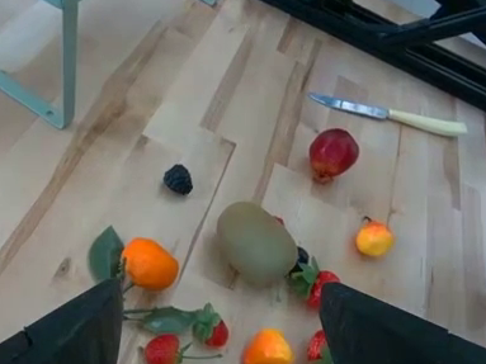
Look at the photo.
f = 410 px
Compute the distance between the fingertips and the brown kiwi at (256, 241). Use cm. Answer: 20.9 centimetres.
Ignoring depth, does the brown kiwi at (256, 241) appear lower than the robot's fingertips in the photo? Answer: No.
